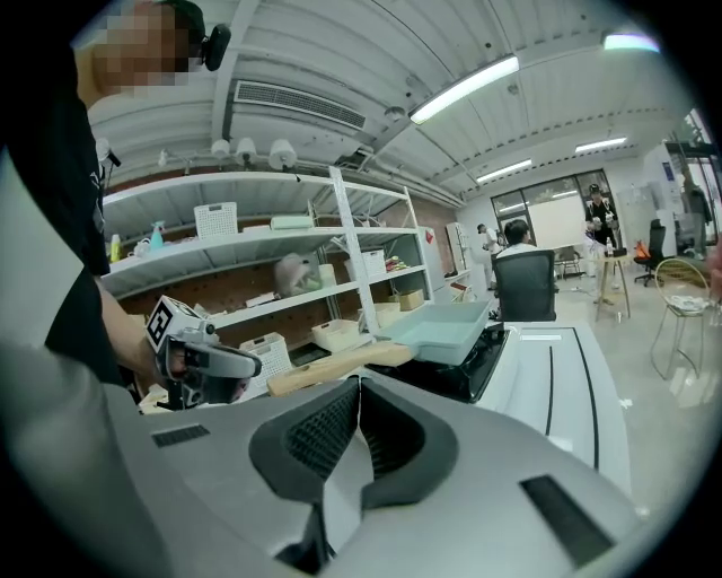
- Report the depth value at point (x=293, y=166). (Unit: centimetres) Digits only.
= 155
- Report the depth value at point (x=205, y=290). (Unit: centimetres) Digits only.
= 109
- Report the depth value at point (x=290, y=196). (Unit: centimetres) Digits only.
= 124
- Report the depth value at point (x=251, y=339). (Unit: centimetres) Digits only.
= 128
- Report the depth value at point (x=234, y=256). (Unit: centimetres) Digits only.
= 104
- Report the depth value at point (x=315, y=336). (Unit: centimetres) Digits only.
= 126
